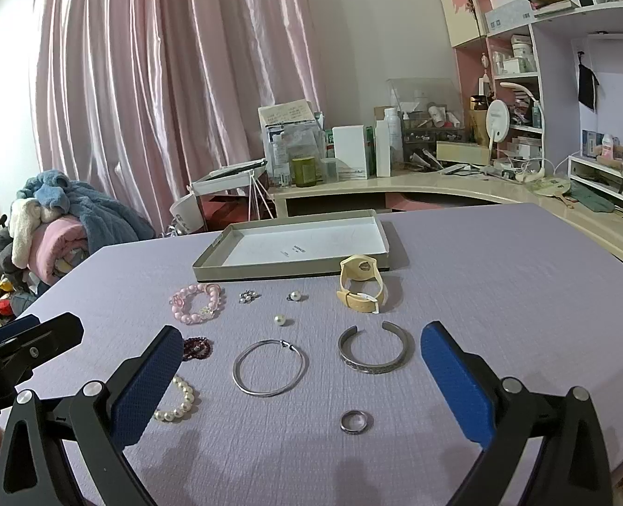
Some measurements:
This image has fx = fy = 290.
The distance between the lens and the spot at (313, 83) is 101.6 cm.
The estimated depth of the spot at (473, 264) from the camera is 36.3 cm.
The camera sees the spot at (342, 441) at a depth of 17.9 cm.
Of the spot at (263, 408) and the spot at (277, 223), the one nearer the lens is the spot at (263, 408).
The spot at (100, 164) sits 113.6 cm from the camera.
